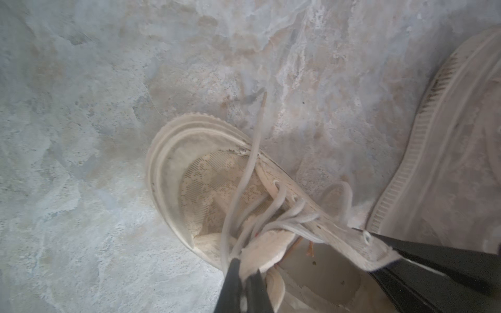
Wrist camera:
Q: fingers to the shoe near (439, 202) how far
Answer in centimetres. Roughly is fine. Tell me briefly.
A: Estimated at 19 centimeters.
